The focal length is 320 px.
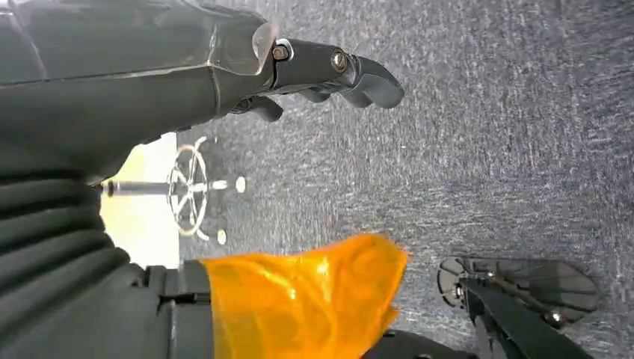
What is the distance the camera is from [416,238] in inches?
26.55

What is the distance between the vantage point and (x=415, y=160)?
0.676 metres

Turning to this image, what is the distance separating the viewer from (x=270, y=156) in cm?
96.3

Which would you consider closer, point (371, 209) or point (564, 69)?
point (564, 69)

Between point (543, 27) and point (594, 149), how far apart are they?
21.7 centimetres

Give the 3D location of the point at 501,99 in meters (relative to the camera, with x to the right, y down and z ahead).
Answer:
(0.321, -0.147, 0.570)

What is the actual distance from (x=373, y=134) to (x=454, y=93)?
195 mm

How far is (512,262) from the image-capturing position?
0.554 m

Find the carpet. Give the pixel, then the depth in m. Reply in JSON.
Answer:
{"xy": [508, 134], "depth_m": 0.564}

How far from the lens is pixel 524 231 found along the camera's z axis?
1.802 feet

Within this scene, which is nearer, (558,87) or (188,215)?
(558,87)

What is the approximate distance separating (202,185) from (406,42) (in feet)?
2.749

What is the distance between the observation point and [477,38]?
594mm

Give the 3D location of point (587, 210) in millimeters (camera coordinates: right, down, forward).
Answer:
(415, 46, 496)

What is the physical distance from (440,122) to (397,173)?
13.9 cm

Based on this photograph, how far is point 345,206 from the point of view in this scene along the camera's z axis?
78.7 centimetres

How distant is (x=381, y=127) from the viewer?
72.6 cm

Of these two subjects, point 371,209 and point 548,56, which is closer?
point 548,56
